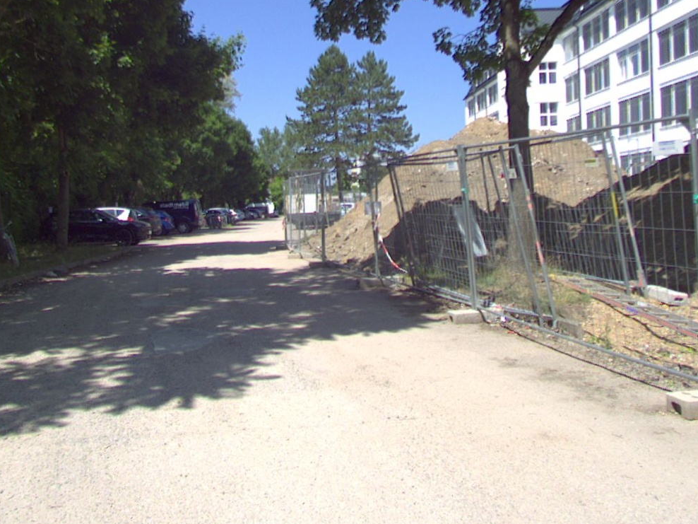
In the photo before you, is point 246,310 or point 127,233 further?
point 127,233

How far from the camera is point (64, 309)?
9.95 meters

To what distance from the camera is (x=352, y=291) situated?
11.2m

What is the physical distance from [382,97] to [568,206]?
56.7 metres

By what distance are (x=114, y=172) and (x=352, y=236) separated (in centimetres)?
1983

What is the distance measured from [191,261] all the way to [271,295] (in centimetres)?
772

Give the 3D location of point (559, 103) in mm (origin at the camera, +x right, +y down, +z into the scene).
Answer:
(20207, -14946, 69449)

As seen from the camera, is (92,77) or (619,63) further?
(619,63)

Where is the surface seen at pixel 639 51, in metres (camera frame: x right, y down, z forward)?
(21.67, -15.37, 54.00)

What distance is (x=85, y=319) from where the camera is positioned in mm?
8975

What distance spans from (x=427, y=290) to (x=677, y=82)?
150 ft

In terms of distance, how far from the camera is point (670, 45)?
4939 cm

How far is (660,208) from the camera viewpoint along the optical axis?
11911mm

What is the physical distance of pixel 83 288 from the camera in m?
12.6

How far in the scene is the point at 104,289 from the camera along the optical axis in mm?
12304

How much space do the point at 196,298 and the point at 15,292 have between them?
369 centimetres

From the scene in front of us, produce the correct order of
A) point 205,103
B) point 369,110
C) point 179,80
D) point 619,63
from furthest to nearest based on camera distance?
point 369,110 → point 619,63 → point 205,103 → point 179,80

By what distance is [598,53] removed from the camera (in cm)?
6048

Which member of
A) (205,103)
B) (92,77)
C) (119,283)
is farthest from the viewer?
(205,103)

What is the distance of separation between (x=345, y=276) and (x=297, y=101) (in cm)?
6314

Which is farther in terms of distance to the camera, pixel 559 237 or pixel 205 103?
pixel 205 103

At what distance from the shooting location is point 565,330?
739cm

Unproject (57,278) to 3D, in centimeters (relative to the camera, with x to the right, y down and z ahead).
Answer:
(-614, 35, 1440)
